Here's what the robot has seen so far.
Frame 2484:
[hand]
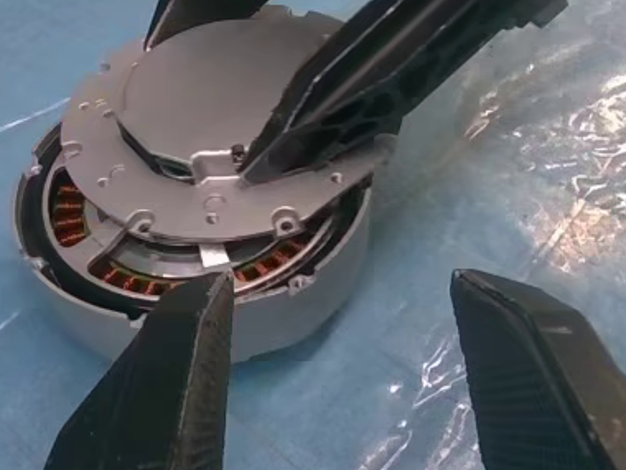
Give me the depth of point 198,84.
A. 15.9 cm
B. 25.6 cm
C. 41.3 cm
A
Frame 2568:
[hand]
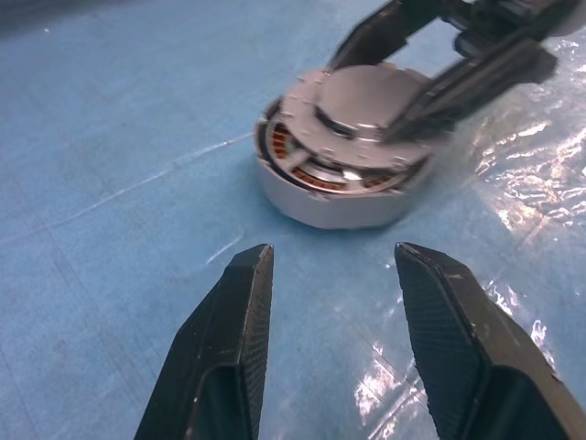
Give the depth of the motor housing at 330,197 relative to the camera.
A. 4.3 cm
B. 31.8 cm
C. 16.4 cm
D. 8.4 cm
C
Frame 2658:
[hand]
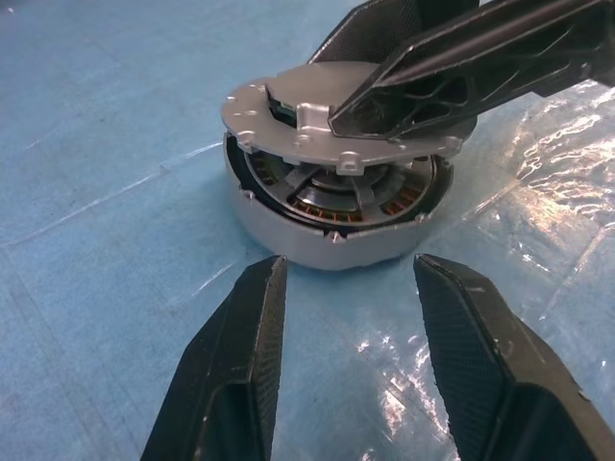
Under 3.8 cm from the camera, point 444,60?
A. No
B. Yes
A
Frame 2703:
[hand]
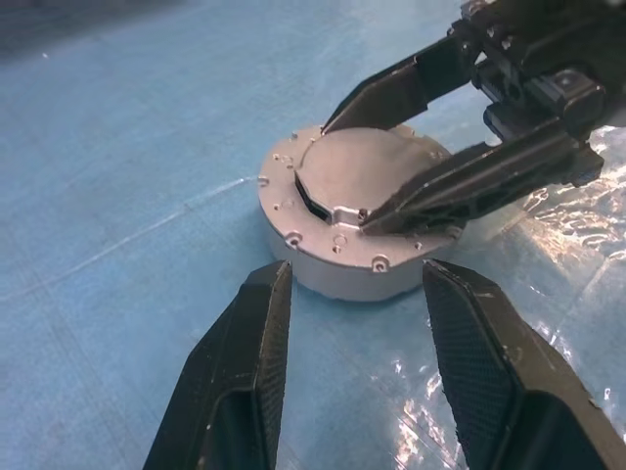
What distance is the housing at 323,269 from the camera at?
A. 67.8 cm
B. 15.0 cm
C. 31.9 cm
B
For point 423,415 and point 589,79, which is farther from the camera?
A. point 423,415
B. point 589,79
A
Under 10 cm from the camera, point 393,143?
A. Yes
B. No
B
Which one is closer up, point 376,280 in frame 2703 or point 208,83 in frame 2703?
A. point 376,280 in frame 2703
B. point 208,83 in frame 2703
A
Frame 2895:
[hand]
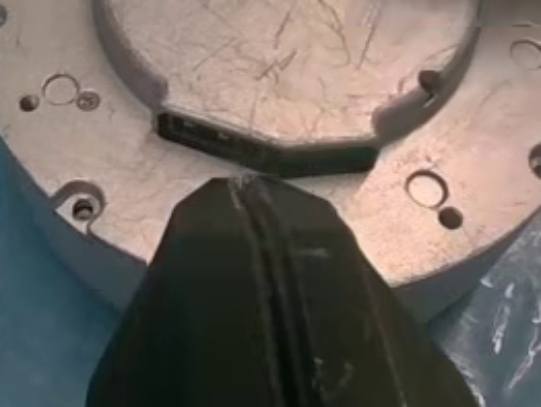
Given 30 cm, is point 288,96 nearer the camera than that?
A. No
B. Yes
B
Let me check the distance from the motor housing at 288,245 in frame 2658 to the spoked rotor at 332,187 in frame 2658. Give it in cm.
2.6 cm.
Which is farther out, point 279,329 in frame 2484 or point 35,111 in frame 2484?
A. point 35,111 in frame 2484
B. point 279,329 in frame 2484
A
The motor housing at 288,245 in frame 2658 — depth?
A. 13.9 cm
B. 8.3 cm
A
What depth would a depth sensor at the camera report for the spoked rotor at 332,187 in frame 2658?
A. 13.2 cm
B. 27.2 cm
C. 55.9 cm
A
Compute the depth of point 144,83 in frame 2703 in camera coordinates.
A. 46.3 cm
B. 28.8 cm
B
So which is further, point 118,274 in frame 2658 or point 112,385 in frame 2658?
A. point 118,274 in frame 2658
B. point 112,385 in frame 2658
A
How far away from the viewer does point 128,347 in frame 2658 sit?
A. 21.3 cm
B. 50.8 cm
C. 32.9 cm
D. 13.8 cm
D
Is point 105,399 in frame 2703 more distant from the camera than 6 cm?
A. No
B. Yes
B
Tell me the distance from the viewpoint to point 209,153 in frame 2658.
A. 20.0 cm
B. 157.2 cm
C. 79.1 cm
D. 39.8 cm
A
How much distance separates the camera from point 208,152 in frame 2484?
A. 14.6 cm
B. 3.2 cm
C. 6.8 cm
A
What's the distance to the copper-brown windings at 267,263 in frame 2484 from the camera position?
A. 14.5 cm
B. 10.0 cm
A
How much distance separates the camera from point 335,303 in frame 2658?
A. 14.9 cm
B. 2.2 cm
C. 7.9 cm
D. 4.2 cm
A
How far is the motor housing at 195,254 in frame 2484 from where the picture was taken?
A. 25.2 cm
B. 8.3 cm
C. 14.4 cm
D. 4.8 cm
C
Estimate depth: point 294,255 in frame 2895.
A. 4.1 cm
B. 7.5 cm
B
